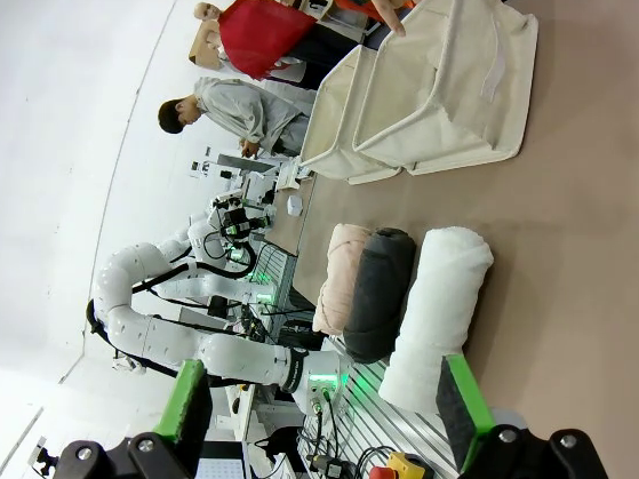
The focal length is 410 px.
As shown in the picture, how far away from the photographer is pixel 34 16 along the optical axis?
389.7cm

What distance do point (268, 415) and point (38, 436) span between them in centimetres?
234.6

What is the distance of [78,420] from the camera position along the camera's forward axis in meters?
3.328

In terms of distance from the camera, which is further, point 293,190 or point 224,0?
point 224,0

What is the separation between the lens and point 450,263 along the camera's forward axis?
0.424 m

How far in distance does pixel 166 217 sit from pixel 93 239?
97.8 centimetres

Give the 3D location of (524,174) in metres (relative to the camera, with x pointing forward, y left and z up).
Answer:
(0.437, -0.235, 0.077)

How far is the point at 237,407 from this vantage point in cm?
238.3

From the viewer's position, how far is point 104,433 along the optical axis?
129.34 inches

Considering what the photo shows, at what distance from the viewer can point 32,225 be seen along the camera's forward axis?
428.4 cm

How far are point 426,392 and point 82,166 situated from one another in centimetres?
516.9

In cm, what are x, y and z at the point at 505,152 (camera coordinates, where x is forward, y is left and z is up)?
(45.4, -22.0, 10.5)

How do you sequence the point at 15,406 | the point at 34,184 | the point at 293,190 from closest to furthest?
the point at 293,190
the point at 15,406
the point at 34,184

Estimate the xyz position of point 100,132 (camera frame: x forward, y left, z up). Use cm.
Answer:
(451.9, 269.8, 134.0)

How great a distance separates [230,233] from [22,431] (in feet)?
11.292

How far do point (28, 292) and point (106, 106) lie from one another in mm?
2502

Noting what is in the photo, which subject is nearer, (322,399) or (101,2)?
(322,399)

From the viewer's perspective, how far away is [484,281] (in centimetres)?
46.4

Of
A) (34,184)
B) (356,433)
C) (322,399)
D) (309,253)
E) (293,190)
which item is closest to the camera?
(356,433)

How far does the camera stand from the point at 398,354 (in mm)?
458

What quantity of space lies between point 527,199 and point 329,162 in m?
0.453

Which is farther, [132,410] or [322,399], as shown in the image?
[132,410]

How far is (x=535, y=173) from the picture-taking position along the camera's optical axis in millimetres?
419
